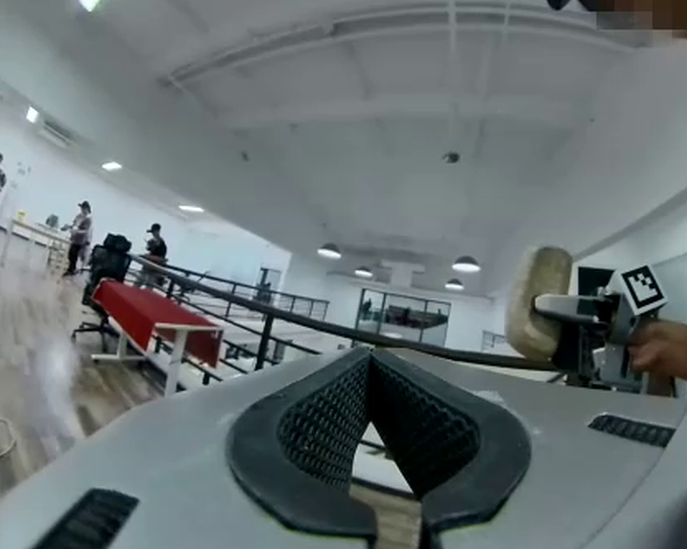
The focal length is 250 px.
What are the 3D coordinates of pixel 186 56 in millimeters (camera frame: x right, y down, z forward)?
(-2124, -2669, 2185)

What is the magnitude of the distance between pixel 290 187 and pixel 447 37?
525.4 cm

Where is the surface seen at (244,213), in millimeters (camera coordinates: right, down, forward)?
(-2259, -1324, 5354)

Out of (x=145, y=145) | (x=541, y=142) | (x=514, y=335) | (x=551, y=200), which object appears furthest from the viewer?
(x=551, y=200)

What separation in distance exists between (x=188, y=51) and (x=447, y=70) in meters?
3.204

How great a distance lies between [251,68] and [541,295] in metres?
3.844

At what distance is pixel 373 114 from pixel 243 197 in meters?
3.492

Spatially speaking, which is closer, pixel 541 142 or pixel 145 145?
pixel 541 142

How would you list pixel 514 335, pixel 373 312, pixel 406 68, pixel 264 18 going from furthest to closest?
pixel 373 312, pixel 406 68, pixel 264 18, pixel 514 335

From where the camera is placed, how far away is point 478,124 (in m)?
2.648

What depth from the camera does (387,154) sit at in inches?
156.07

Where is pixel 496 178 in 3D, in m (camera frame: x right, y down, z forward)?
(2.736, -1.633, 3.716)

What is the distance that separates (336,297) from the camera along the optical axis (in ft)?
29.677

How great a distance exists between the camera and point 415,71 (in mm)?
2119

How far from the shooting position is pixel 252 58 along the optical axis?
2.120 m

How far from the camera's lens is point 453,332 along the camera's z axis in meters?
8.051

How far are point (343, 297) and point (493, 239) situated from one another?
211.24 inches

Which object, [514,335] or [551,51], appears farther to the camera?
[551,51]

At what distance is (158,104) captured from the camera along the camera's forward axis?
2880mm

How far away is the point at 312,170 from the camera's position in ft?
17.152

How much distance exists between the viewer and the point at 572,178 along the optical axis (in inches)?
106.01

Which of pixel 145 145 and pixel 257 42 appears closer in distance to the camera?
pixel 257 42

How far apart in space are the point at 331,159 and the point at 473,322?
6.971 meters
